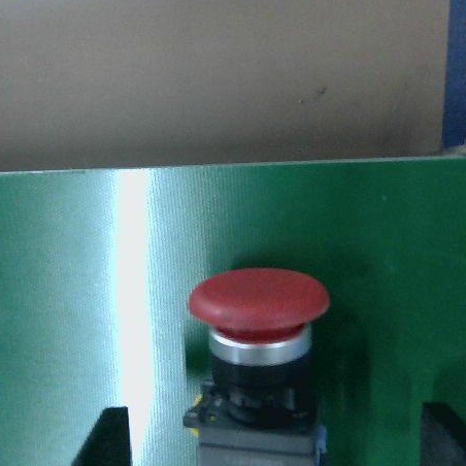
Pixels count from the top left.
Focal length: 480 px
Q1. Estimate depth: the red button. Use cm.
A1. 12.9

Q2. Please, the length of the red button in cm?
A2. 3.9

